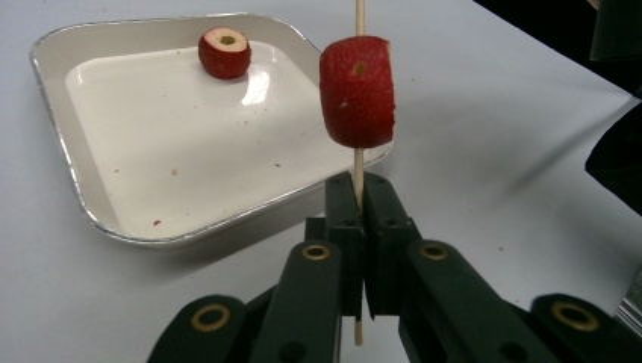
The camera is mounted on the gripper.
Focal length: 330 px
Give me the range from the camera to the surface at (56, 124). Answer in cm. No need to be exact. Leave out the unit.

13

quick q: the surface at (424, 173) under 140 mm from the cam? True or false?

False.

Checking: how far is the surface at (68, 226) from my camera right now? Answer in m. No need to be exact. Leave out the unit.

0.13

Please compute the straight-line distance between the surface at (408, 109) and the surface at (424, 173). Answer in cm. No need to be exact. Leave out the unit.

6

